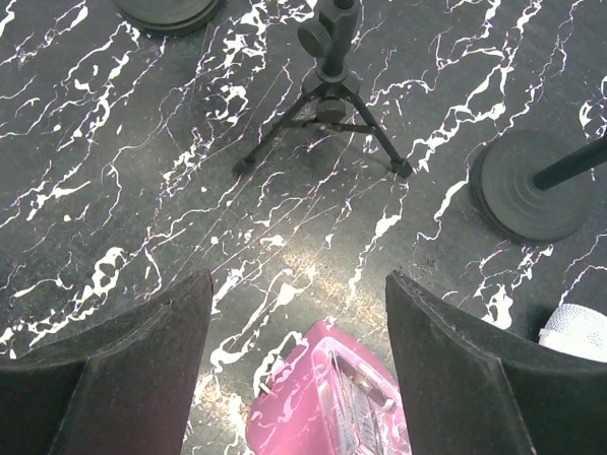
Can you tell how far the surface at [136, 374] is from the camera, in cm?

8.1 cm.

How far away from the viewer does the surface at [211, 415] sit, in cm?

33.0 cm.

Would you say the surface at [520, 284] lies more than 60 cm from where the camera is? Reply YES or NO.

NO.

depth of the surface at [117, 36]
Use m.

0.398 m.

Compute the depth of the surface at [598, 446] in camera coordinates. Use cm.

4.8 cm.

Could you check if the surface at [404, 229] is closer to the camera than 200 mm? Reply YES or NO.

NO.

